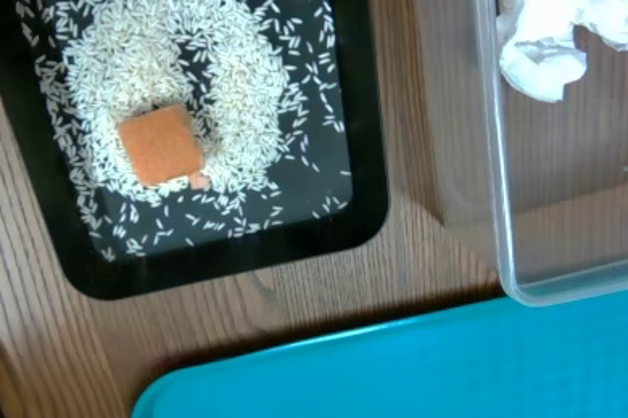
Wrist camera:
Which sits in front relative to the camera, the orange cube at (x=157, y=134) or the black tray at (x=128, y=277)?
The orange cube.
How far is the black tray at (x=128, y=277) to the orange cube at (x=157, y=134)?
9.2 cm.
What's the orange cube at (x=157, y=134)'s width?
3.6 cm.
